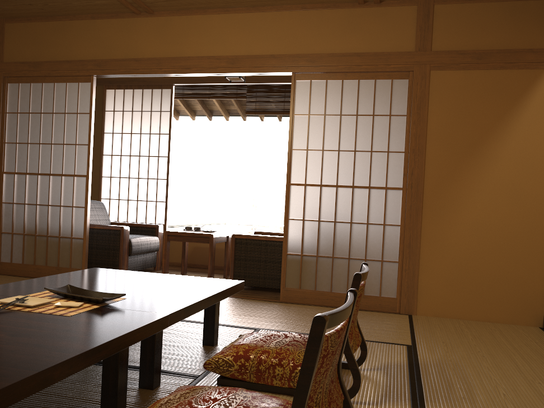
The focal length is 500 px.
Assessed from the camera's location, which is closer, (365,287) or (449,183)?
(449,183)

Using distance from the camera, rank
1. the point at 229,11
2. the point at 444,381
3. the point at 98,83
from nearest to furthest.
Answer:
the point at 444,381
the point at 229,11
the point at 98,83

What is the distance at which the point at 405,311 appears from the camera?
155 inches

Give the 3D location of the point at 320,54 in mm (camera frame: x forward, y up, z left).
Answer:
(4124, 1238, -400)

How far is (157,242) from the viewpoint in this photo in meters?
5.60

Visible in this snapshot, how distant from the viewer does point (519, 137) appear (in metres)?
3.76

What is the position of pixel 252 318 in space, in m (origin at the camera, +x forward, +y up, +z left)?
(3.50, -0.81, 0.14)

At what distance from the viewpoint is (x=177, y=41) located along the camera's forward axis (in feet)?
14.6

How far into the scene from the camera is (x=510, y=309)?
3.74 metres

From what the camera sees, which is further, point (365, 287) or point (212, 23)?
point (365, 287)

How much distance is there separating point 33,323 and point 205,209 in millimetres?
11003

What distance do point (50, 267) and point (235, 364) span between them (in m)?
3.28

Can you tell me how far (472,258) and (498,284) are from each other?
0.26m

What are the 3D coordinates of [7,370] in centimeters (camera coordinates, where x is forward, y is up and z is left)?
(124, -42, 66)

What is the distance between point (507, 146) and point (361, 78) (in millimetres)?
1251

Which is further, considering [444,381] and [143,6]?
[143,6]

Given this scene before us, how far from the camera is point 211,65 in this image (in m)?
4.36

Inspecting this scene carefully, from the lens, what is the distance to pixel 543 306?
369 cm

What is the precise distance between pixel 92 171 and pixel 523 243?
17.0 feet

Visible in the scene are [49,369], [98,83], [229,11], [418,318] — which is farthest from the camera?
[98,83]

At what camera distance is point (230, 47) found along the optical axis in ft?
14.2

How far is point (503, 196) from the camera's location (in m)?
3.77

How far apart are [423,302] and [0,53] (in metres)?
4.58
